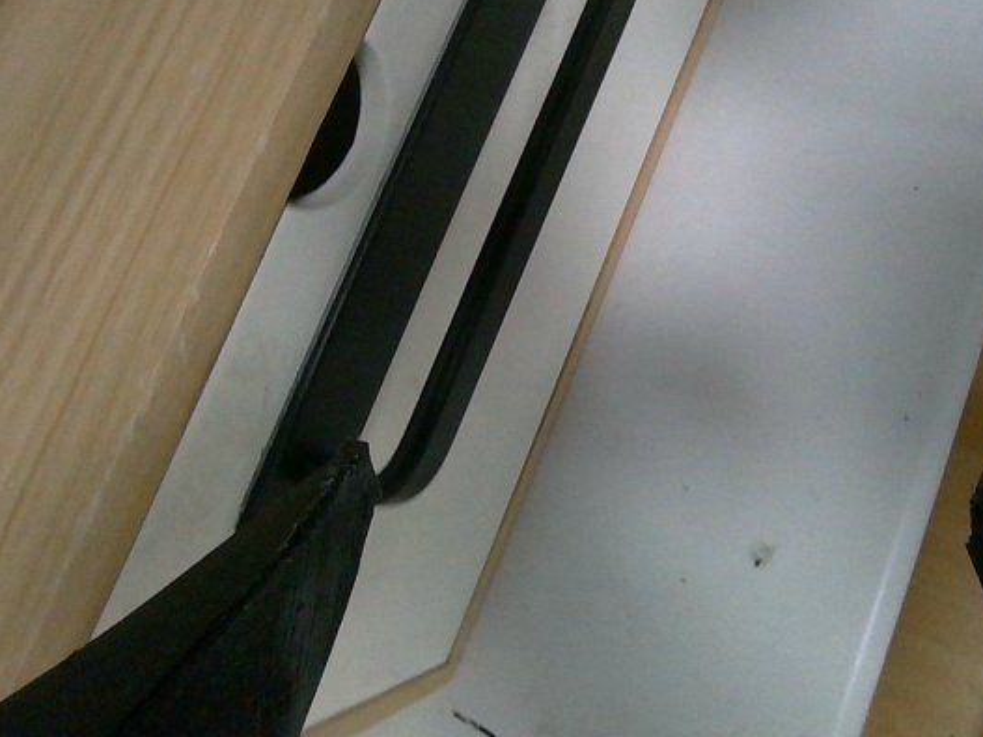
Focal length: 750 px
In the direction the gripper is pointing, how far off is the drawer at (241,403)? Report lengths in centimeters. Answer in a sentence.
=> Ignoring sideways offset, the drawer at (241,403) is ahead of the fingertips along the tool axis by 5.0 cm.
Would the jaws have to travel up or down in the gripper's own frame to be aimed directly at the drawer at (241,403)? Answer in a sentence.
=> To aim directly at the drawer at (241,403), the end effector must shift, in its own frame, down.
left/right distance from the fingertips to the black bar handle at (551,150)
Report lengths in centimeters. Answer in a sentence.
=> The TCP must translate sideways to align with the black bar handle at (551,150), by 1.9 cm to the left.
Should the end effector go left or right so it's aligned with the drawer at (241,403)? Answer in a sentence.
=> To reach the drawer at (241,403), the hand has to go left.
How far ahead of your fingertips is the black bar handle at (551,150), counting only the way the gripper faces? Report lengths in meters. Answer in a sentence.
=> Moving straight along its axis, the tool tip reaches the level of the black bar handle at (551,150) after 0.098 m.
